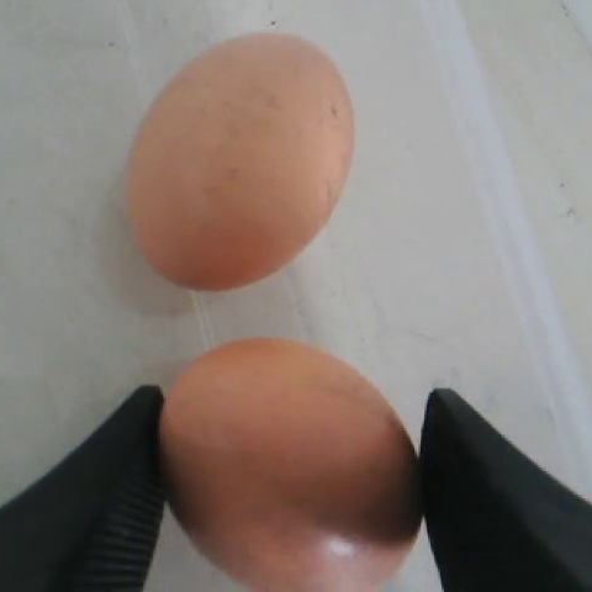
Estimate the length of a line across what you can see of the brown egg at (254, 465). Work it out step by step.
True size ~ 3.6 cm
Endpoints: (163, 465), (416, 465)
Size in the image = 416 - 163 = 253 px
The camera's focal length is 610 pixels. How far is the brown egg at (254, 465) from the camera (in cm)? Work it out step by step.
Distance from the camera = focal length * true size / size in the image = 610 * 3.6 / 253 = 8.7 cm
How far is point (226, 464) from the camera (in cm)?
9.3
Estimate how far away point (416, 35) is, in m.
0.190
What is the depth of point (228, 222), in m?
0.104
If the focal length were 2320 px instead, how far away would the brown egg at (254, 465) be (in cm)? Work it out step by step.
Distance from the camera = focal length * true size / size in the image = 2320 * 3.6 / 253 = 33.0 cm
